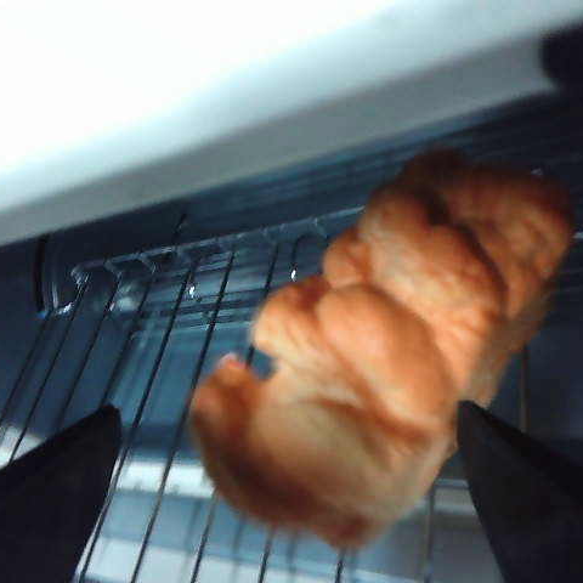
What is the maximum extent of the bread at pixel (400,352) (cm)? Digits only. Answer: 10.2
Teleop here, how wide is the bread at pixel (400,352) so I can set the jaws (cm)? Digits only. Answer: 4.4
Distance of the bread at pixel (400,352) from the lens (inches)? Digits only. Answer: 4.4
